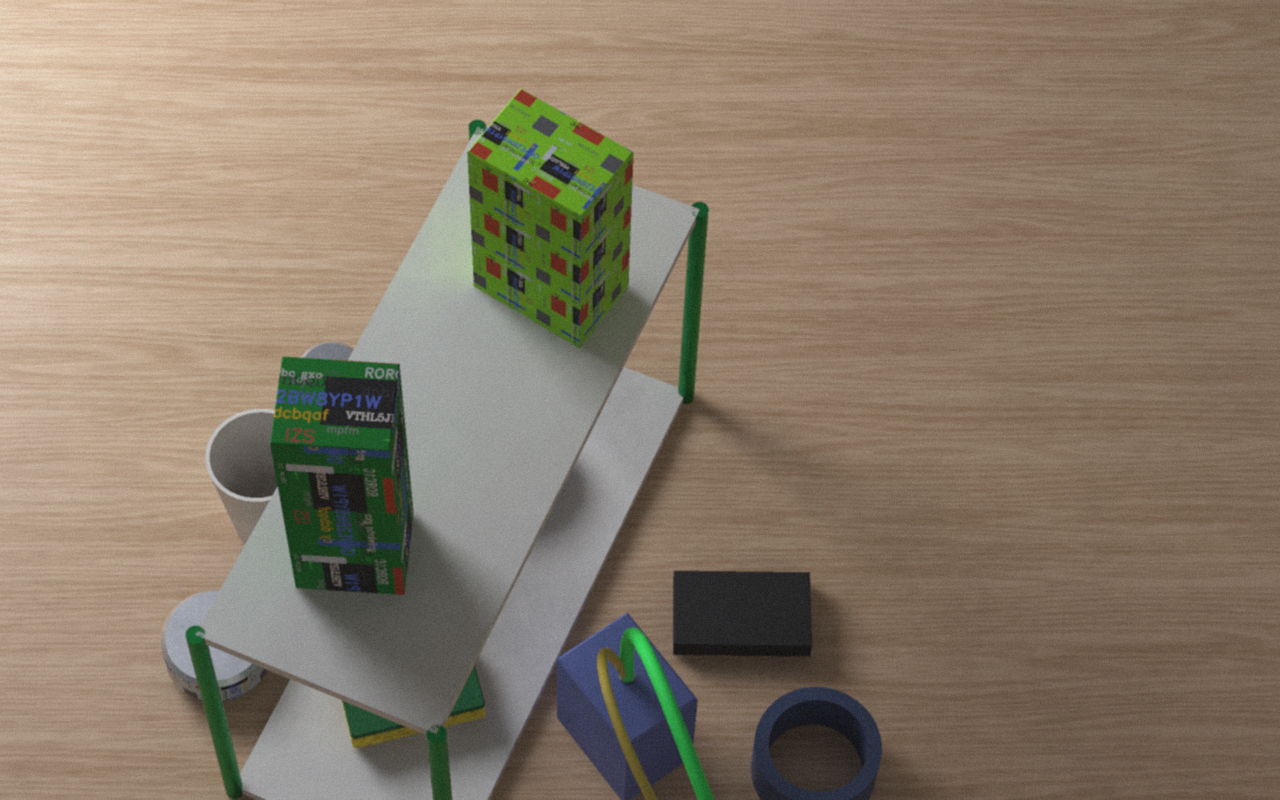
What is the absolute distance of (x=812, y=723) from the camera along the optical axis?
7.674 feet

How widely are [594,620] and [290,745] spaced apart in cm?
26.2

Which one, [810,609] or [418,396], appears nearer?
[418,396]

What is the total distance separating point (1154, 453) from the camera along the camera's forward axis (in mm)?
2467

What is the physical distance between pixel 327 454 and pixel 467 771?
0.483 m

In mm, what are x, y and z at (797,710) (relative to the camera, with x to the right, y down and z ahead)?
(122, 241, 2310)

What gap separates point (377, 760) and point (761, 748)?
0.298 meters

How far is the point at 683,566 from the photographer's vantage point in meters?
2.406

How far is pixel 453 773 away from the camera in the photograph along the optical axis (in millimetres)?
2303

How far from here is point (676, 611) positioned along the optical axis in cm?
236.4

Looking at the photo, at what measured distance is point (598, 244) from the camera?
208.4cm

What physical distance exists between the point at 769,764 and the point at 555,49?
726 millimetres

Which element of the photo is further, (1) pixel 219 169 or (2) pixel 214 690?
(1) pixel 219 169

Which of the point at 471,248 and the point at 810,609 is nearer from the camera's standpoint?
the point at 471,248

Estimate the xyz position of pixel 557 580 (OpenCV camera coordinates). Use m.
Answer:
(-0.066, 0.145, 2.386)

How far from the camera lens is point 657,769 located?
7.515 ft

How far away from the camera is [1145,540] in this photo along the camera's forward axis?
2.427 metres
